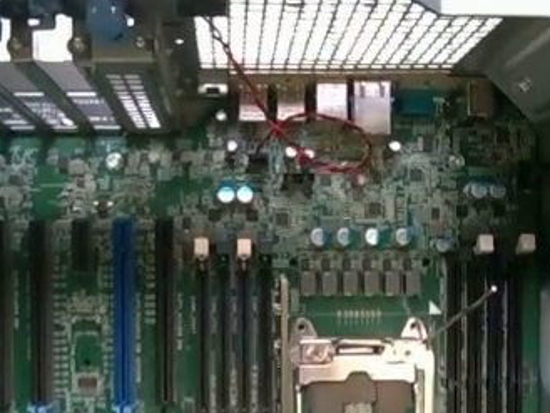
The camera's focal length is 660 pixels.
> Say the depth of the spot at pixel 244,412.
about 0.318 meters
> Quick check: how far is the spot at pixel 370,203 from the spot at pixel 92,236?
about 0.140 meters
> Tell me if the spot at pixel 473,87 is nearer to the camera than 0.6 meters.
yes
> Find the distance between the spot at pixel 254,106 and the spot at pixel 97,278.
about 0.115 meters
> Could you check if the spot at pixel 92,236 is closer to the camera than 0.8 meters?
yes
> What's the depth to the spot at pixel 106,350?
about 0.319 meters
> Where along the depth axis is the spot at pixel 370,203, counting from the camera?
about 0.338 meters
